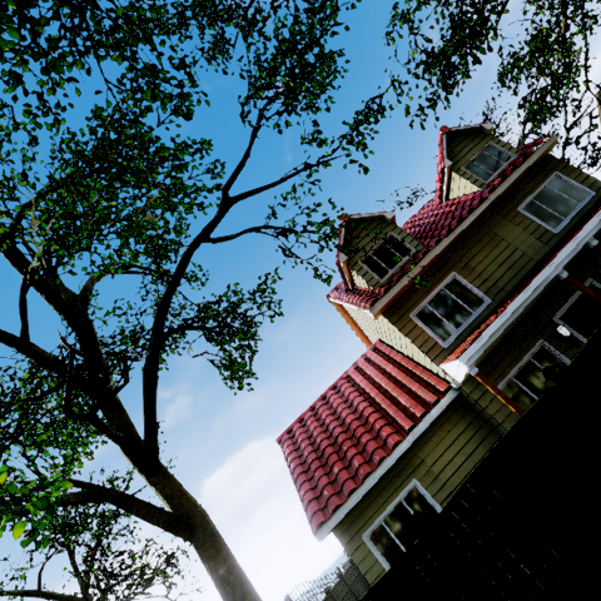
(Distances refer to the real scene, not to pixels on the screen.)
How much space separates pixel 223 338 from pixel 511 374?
830 centimetres

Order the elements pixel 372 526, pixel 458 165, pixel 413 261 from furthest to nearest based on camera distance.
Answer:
pixel 458 165
pixel 413 261
pixel 372 526

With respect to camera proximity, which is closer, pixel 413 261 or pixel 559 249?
pixel 559 249

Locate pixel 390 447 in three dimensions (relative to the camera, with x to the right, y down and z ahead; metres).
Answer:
(2.46, 3.92, 11.05)

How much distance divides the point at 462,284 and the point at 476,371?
140 inches

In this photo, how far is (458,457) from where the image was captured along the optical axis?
10889 millimetres

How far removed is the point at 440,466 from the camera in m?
10.9

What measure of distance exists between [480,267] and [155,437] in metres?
9.89

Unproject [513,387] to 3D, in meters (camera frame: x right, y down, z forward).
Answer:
(5.64, 2.27, 10.34)

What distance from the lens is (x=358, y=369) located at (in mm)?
15211

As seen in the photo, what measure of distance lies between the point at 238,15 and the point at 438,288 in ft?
31.6

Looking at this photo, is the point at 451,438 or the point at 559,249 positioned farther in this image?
the point at 451,438

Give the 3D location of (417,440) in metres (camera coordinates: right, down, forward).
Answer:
(3.30, 3.85, 11.33)

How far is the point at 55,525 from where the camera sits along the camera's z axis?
66.4ft

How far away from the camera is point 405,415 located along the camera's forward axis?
38.0 ft

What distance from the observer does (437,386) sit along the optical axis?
11345 millimetres

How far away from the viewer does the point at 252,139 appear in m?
9.64

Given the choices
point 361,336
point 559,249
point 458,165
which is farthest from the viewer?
point 361,336

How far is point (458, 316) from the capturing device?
1140 centimetres

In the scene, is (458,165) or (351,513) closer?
(351,513)

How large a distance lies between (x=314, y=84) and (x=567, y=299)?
9.07 meters

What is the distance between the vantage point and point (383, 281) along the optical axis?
40.6 feet

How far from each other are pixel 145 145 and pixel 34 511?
20.4ft
